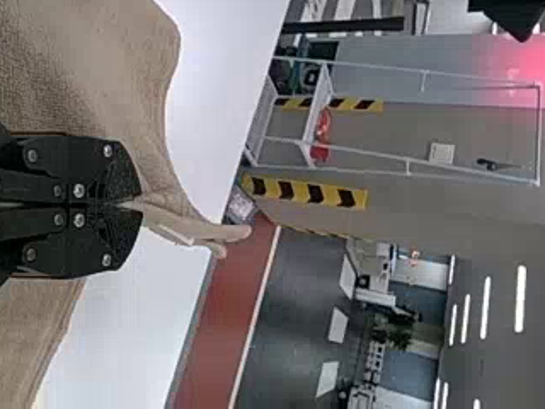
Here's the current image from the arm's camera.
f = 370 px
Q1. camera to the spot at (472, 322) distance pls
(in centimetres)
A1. 849.9 centimetres from the camera.

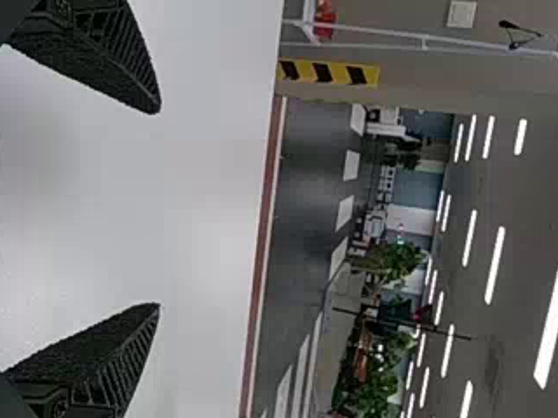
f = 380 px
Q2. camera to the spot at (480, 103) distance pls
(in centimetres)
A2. 208.9 centimetres from the camera.

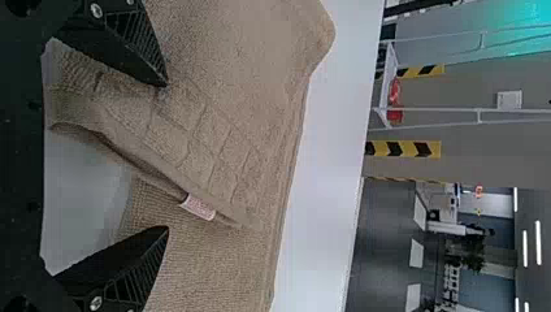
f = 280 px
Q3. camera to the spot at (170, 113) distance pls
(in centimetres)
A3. 18.7 centimetres from the camera.

